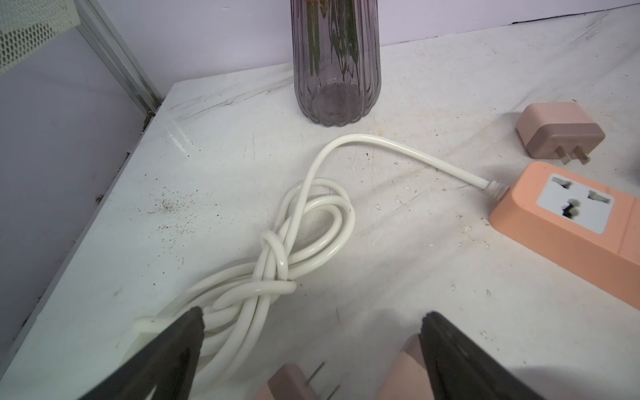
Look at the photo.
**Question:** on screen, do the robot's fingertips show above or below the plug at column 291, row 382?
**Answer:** above

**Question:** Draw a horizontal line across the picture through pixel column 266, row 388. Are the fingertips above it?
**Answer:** yes

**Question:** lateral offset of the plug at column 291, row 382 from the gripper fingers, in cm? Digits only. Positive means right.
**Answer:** -1.3

